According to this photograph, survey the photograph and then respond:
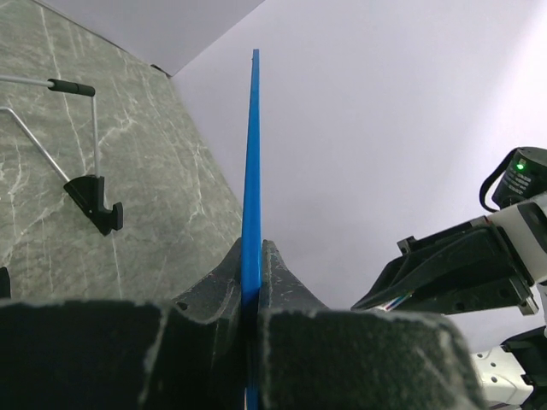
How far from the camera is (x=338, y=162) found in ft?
2.50

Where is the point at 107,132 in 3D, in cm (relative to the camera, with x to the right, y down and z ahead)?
(-24.4, -11.0, 49.1)

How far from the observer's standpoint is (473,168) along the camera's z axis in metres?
0.69

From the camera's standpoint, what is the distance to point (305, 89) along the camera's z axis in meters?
0.78

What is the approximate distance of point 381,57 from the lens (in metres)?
0.72

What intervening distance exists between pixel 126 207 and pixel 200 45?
553mm

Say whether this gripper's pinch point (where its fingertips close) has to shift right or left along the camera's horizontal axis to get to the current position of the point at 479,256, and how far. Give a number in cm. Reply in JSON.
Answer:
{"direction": "right", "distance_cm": 16.2}

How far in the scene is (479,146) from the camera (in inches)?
26.82

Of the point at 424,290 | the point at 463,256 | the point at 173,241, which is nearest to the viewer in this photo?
the point at 463,256

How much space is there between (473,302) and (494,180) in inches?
5.93

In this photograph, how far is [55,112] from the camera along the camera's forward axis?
0.42 meters

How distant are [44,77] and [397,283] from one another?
19.45 inches

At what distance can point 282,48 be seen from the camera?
785 mm

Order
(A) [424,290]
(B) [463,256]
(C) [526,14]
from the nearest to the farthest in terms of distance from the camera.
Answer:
(B) [463,256], (A) [424,290], (C) [526,14]

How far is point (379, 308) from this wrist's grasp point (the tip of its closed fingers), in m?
0.17

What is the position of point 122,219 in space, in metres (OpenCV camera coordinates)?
(-0.174, 0.014, 0.387)

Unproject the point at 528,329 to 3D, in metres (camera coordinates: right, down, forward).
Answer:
(0.530, 0.252, 0.684)

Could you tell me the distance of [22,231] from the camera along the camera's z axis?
0.988 ft

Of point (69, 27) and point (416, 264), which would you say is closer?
point (416, 264)

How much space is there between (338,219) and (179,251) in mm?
405

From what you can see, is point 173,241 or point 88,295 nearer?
point 88,295

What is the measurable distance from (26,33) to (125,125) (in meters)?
0.17

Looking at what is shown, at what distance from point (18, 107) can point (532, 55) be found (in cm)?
86.2

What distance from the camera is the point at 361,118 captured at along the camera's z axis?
744 mm

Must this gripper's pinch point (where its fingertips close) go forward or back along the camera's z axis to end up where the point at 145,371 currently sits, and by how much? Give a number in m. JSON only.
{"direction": "back", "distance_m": 0.116}

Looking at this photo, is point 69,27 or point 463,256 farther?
point 69,27

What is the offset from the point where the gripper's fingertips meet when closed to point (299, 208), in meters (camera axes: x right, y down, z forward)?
(0.070, -0.014, 0.645)
